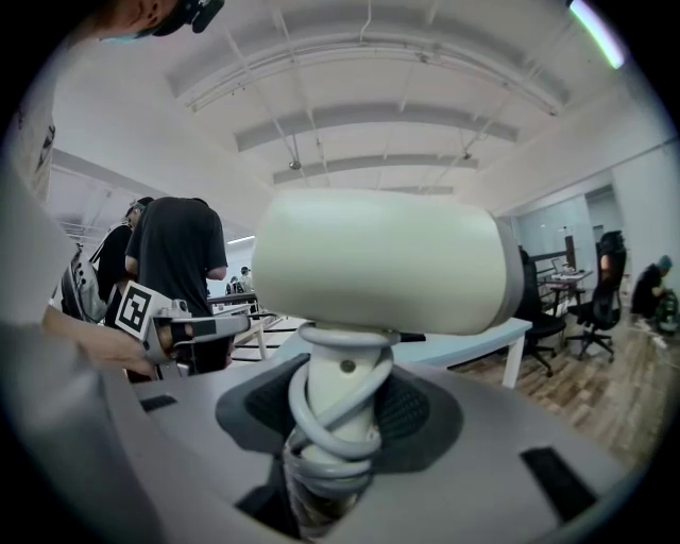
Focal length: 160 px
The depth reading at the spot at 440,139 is 8.7 feet.
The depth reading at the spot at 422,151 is 10.3 feet.
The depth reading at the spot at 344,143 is 9.5 feet.
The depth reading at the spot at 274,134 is 6.9 feet.
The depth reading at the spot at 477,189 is 12.3 feet.
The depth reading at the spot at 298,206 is 0.2 feet.
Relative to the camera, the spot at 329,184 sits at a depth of 14.6 feet.
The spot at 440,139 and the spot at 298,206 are 15.0 feet apart.
